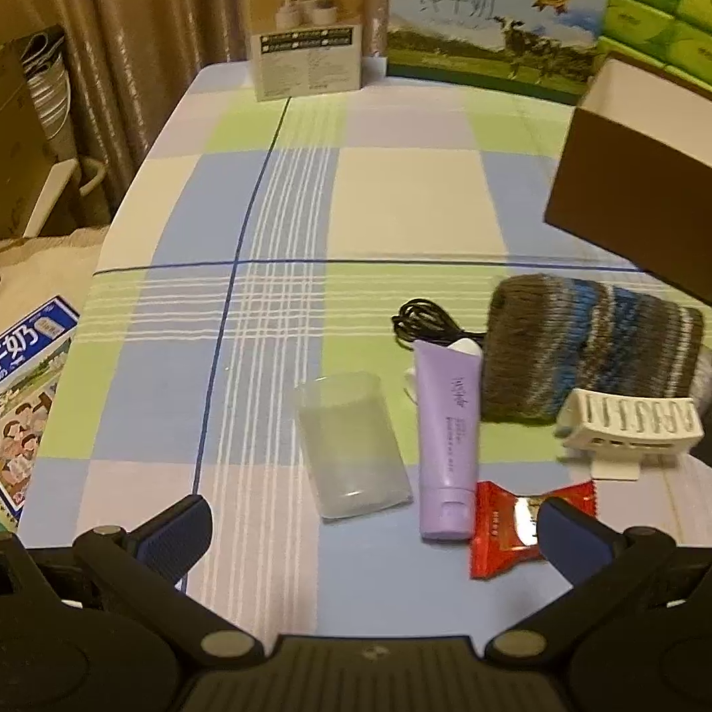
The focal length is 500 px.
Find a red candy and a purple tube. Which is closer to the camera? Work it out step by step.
Red candy: at (505, 539), depth ≈ 23.8 cm
Purple tube: at (448, 376), depth ≈ 28.1 cm
Depths: 23.8 < 28.1
Closer: red candy
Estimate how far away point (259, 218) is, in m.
0.407
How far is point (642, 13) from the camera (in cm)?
50.3
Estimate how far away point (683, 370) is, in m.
0.269
